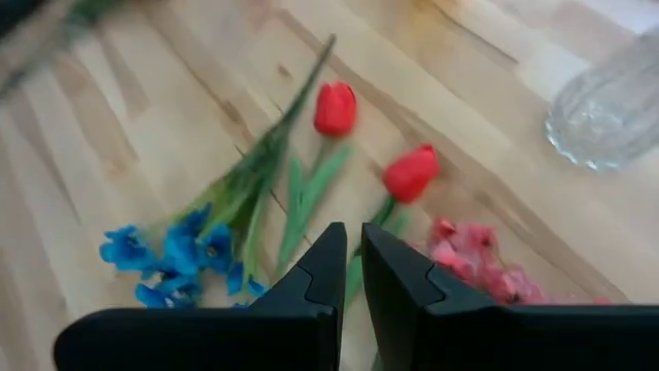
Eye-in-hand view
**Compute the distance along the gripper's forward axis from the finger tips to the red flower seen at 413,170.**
13.1 cm

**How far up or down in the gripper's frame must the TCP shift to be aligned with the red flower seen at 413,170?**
down by 2.1 cm

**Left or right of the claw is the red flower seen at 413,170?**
right

